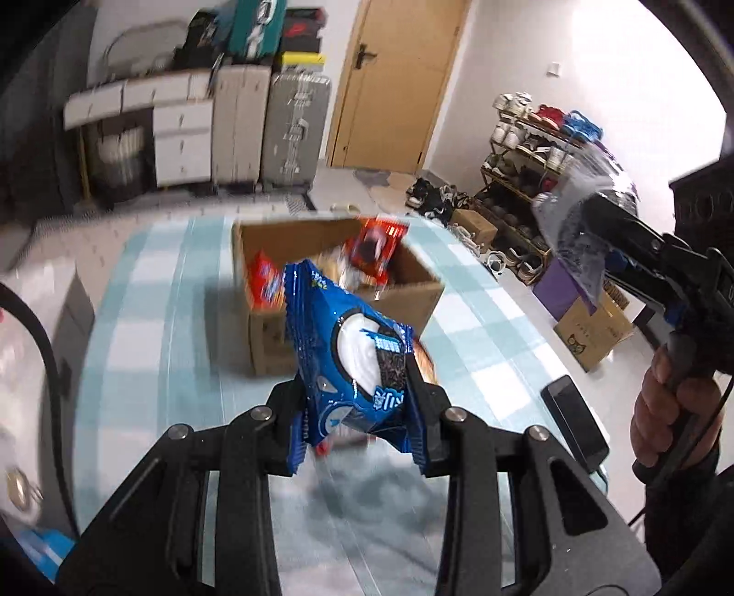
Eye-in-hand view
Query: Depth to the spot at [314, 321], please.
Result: Roughly 94 mm from the viewpoint.
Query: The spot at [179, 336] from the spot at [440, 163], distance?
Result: Around 3234 mm, point to point.
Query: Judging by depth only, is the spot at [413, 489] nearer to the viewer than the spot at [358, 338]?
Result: No.
